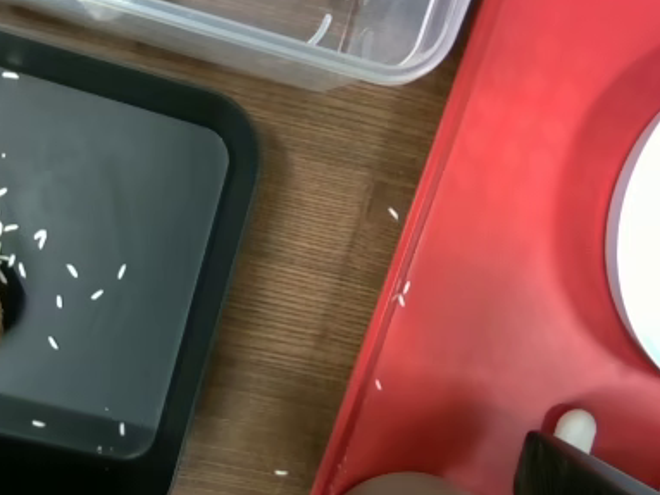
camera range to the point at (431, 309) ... 290 mm
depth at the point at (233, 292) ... 267 mm
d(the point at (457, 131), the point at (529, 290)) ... 90 mm
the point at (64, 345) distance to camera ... 245 mm
